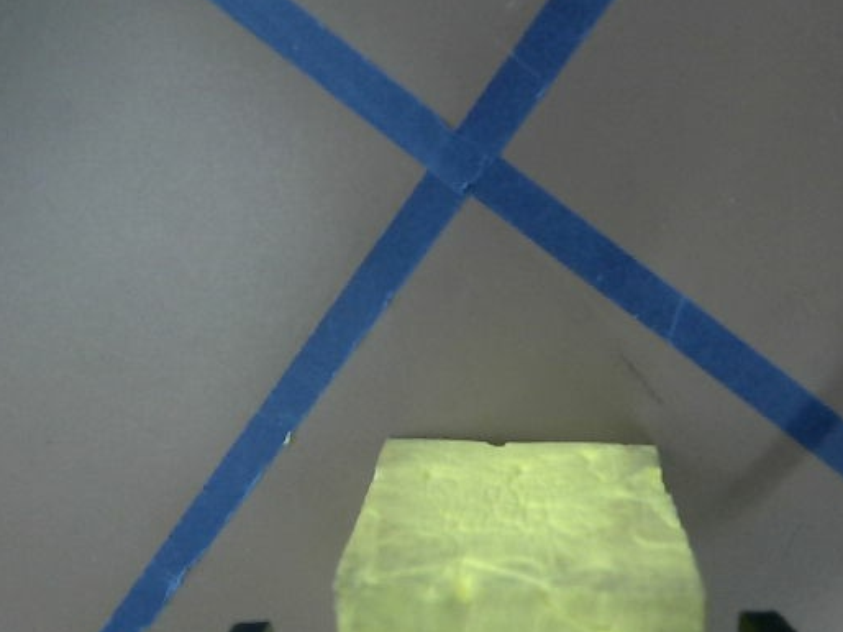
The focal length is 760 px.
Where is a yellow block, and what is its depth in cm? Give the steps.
Pixel: (514, 588)
Edge pixels: (335, 592), (702, 592)
Apparent span = 702 − 335 = 367 px
Actual span ≈ 5.8 cm
Distance from the camera = focal length × actual span ÷ apparent span = 760 × 5.8 ÷ 367 = 12.0 cm
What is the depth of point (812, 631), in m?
0.179
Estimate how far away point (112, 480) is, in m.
0.191
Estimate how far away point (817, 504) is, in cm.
17.0
